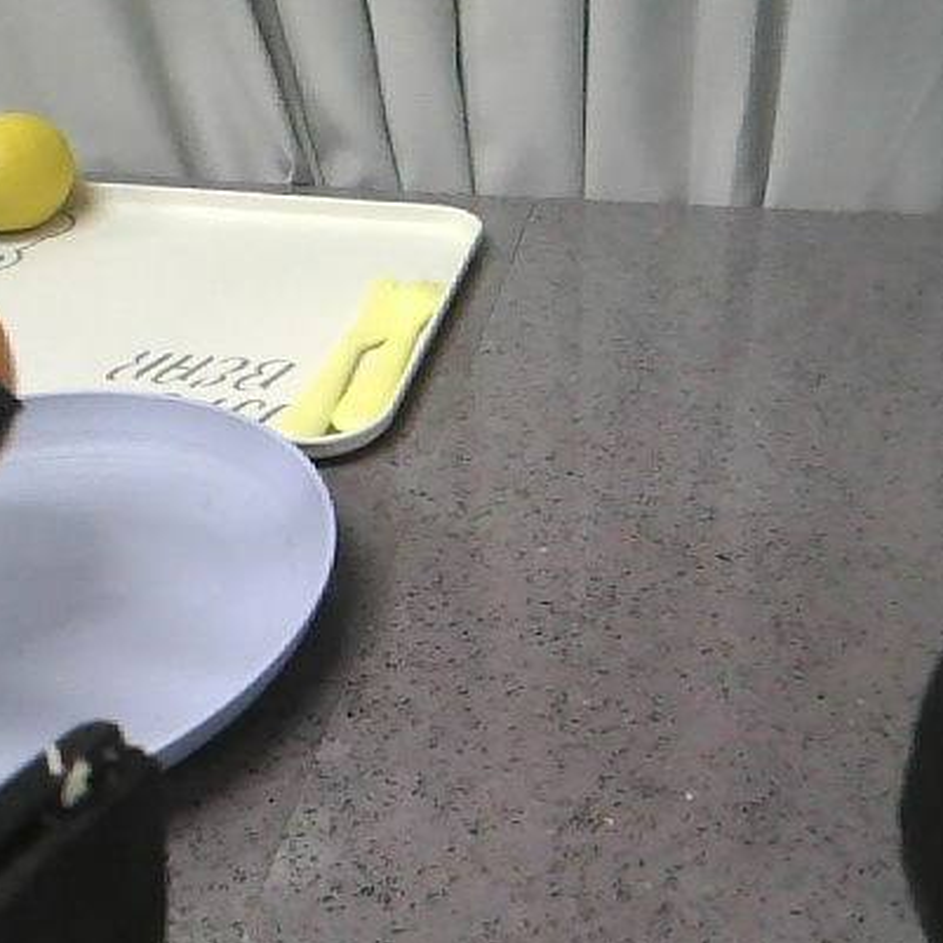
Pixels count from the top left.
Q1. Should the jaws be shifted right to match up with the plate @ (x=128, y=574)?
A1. Nope.

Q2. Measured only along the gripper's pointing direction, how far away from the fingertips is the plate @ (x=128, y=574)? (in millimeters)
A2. 284mm.

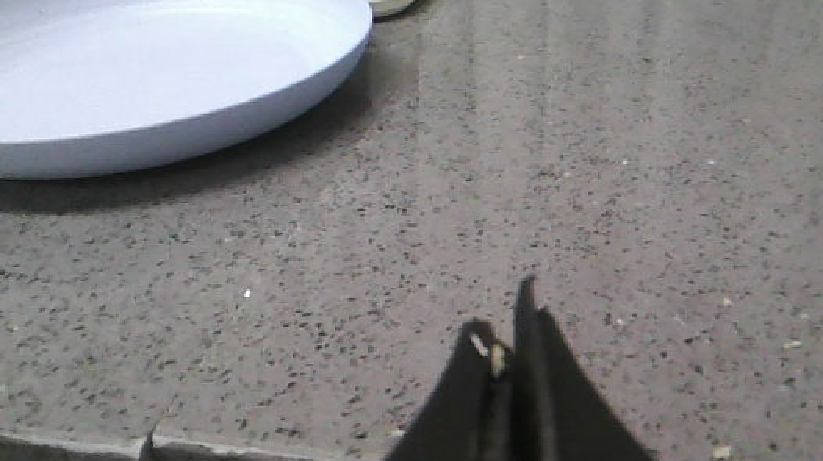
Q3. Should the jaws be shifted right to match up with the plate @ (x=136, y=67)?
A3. Nope.

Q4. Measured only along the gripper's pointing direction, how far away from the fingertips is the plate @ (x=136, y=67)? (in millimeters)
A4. 286mm.

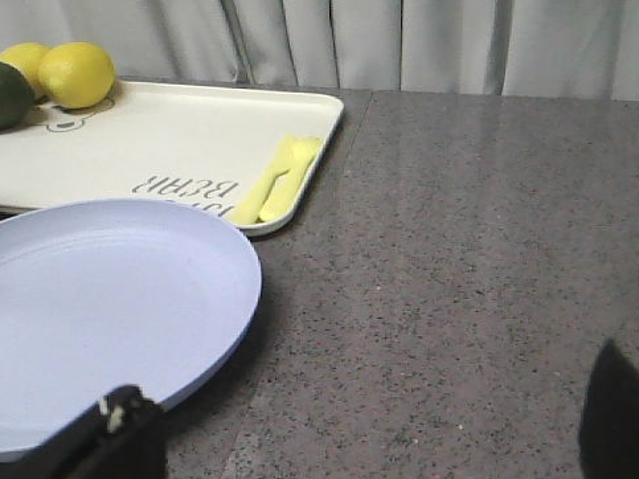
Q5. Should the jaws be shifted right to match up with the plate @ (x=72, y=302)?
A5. Nope.

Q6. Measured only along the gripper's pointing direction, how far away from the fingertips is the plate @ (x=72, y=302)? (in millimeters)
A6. 284mm.

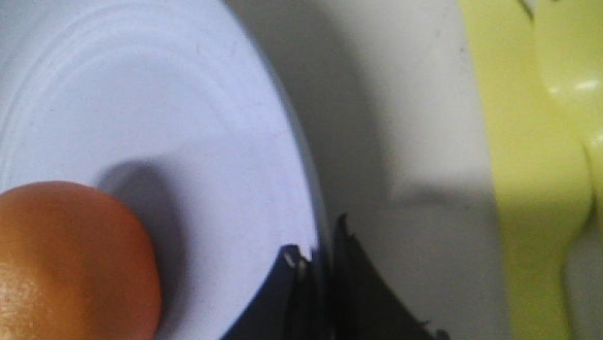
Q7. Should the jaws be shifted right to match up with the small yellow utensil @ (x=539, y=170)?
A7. Yep.

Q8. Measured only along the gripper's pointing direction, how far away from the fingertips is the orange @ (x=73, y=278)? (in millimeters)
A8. 21mm.

